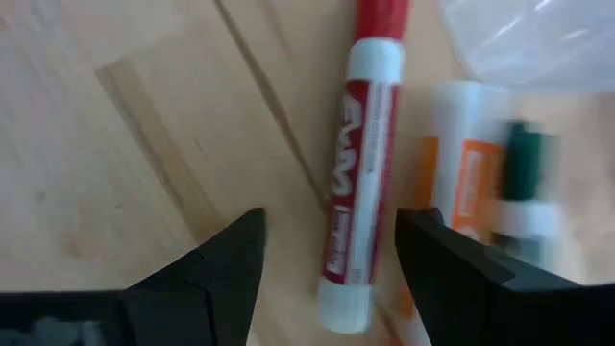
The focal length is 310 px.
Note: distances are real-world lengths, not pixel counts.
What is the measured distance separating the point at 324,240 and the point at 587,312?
78 mm

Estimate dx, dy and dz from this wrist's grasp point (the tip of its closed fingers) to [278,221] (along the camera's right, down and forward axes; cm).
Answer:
(-2.0, 0.0, 0.1)

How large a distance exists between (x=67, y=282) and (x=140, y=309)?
8.9 centimetres

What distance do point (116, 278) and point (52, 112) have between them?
2.22 inches

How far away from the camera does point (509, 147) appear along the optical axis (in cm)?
11.9

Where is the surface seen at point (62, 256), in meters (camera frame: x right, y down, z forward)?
(-0.079, 0.028, 0.100)

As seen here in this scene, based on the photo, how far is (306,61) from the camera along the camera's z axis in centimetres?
10.6

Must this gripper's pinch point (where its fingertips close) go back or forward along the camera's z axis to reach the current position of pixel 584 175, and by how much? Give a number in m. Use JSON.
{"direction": "forward", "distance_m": 0.019}

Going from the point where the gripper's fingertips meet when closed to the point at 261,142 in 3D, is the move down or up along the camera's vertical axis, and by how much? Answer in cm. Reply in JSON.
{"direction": "up", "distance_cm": 2.8}

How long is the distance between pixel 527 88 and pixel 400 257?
8.3 cm

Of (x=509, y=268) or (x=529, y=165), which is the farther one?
(x=529, y=165)

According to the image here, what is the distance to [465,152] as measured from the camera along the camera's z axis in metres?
0.11

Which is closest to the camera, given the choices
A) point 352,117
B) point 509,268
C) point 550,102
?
point 509,268

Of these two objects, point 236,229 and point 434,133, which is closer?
point 236,229

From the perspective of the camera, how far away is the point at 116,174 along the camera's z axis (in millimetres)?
100

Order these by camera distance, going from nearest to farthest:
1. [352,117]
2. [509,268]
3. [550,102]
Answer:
1. [509,268]
2. [352,117]
3. [550,102]

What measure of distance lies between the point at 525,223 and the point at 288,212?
3.48 inches

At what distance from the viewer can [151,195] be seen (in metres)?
0.10

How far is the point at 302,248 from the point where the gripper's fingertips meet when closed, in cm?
1.6

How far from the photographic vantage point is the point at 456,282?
0.07 meters

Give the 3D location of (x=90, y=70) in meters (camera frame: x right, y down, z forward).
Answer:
(-0.067, -0.031, 0.096)

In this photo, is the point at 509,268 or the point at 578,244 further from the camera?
the point at 578,244

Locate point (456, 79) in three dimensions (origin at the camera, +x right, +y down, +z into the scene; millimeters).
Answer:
(56, -33, 115)

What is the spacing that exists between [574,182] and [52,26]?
0.643 ft

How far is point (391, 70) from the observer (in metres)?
0.10

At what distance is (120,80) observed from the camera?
98mm

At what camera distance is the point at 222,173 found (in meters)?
0.10
